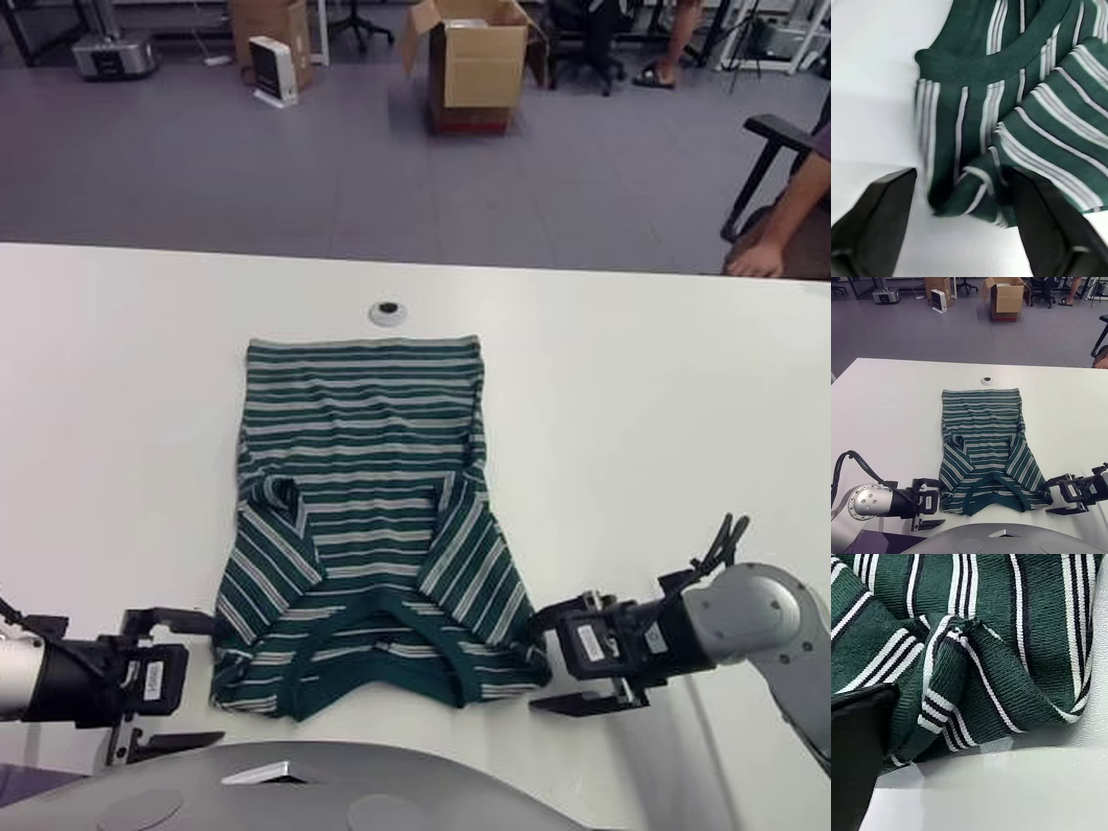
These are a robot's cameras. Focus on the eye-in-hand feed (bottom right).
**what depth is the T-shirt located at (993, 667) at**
about 95 millimeters

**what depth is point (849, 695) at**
about 79 millimeters

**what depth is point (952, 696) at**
about 96 millimeters

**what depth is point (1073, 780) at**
about 104 millimeters

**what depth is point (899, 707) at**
about 95 millimeters

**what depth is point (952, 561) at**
about 116 millimeters

